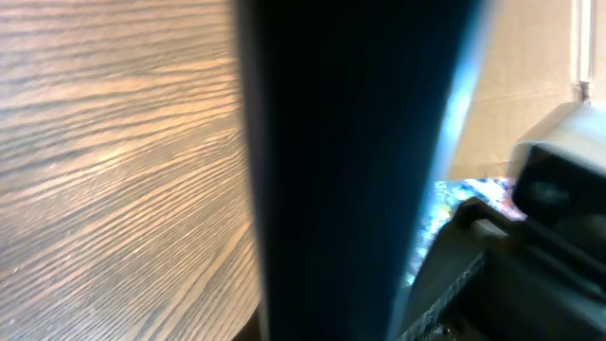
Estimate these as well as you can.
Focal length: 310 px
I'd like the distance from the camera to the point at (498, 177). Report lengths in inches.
Approx. 32.4 in.
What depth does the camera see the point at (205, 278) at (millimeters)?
Approx. 269 mm.
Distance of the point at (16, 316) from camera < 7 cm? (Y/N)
N.
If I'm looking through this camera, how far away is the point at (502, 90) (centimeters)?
Approx. 73.8 cm.
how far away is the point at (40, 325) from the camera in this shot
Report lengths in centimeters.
Approx. 16.7 cm.
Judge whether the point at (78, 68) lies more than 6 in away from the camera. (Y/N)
Y.
